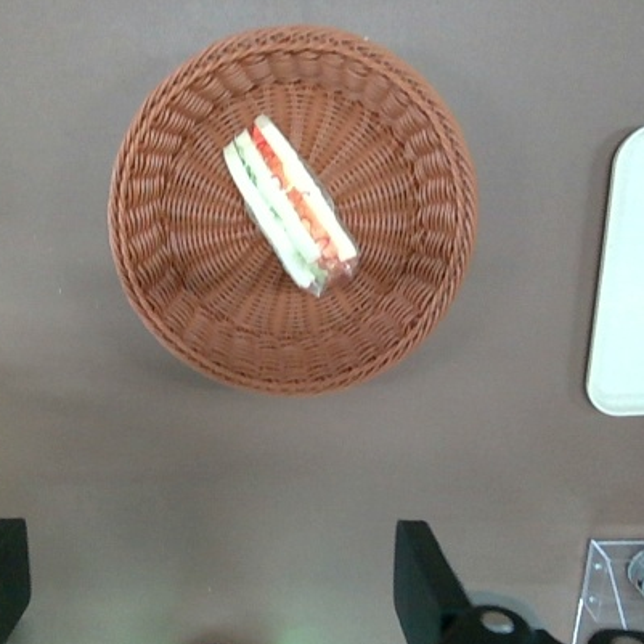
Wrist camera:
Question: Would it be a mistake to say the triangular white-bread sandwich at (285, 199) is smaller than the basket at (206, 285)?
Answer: no

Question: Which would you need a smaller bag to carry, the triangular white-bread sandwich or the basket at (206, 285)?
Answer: the triangular white-bread sandwich

